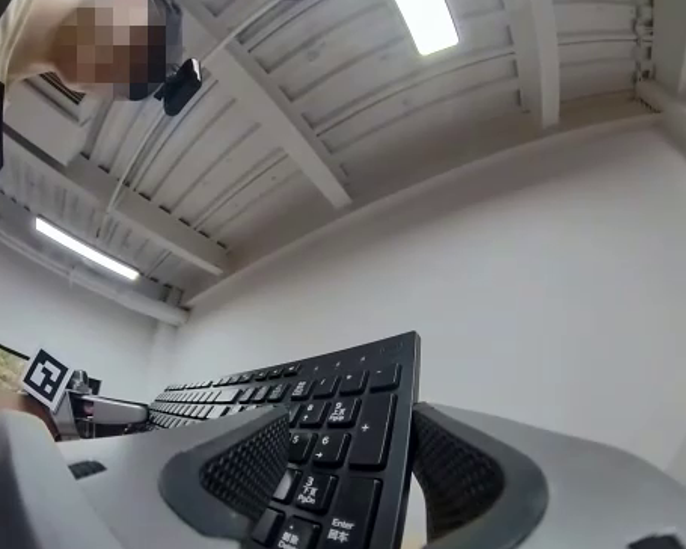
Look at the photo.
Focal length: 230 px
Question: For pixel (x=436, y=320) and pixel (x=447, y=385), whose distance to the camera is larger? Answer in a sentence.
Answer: Of pixel (x=436, y=320) and pixel (x=447, y=385), the camera is farther from pixel (x=436, y=320).

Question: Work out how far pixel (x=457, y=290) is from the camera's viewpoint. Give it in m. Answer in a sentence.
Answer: The camera is separated from pixel (x=457, y=290) by 1.16 m.

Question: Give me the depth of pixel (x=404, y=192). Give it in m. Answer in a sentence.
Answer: From the viewpoint of this photo, pixel (x=404, y=192) is 1.60 m away.

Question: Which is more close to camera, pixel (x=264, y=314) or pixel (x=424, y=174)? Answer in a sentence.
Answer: Between pixel (x=264, y=314) and pixel (x=424, y=174), the one that comes first in depth is pixel (x=424, y=174).

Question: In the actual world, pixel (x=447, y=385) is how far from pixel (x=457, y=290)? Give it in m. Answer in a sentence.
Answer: The 3D distance between pixel (x=447, y=385) and pixel (x=457, y=290) comes to 0.51 m.

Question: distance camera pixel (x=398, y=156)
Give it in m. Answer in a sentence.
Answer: The z-distance from the camera to pixel (x=398, y=156) is 1.75 m.

